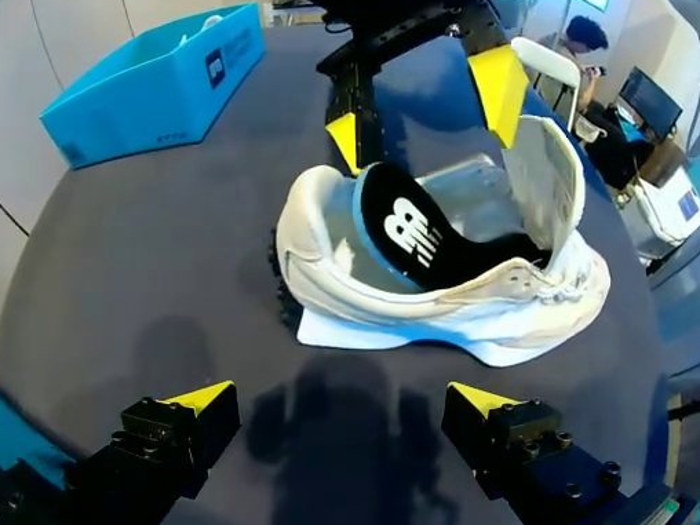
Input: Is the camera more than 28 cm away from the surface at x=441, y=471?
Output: no
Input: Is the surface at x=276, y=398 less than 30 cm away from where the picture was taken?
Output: yes
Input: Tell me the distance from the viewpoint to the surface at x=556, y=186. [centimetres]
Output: 11.2 cm
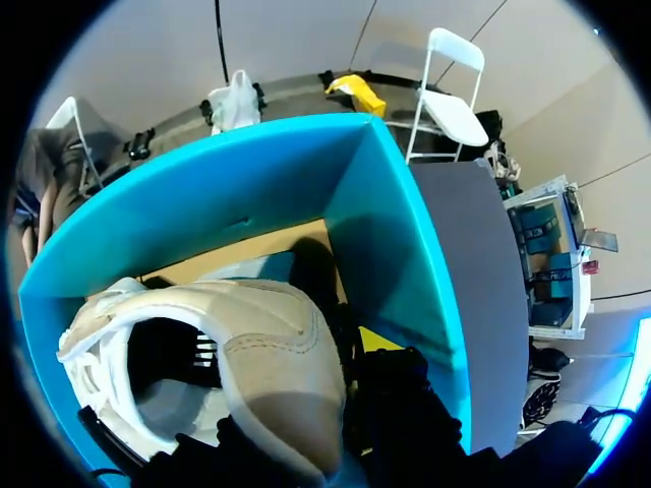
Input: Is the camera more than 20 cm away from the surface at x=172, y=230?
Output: no
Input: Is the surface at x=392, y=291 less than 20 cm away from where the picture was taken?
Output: yes
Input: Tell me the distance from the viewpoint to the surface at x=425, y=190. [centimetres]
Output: 25.5 cm
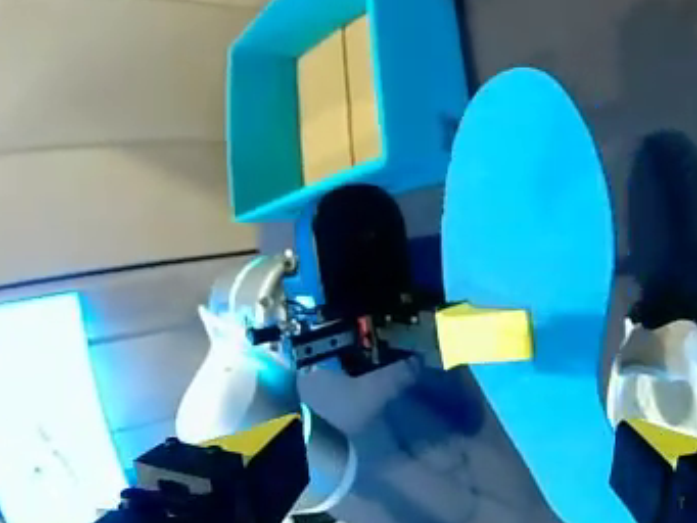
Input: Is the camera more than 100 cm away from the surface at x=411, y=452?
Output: no
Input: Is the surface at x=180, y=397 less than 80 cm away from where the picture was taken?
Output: no
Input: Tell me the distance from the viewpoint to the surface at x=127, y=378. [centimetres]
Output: 164.3 cm
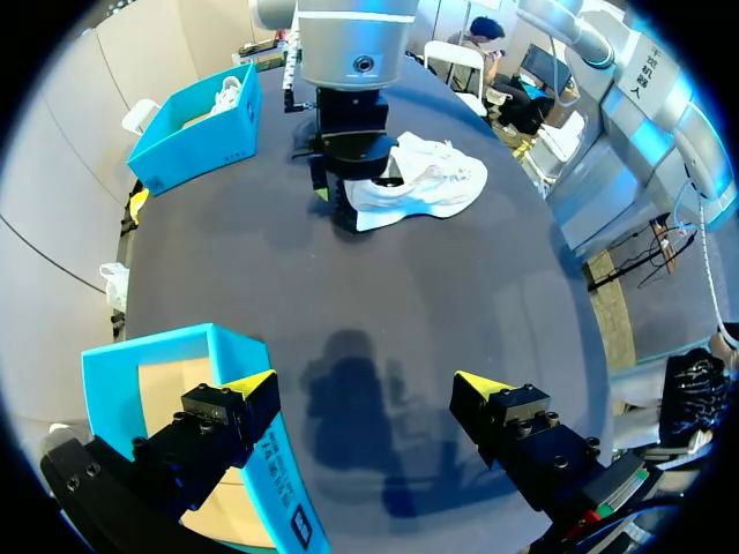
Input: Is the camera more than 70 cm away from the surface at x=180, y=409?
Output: no
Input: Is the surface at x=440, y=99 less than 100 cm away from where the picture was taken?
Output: yes
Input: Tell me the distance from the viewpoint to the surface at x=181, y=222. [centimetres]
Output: 39.0 cm
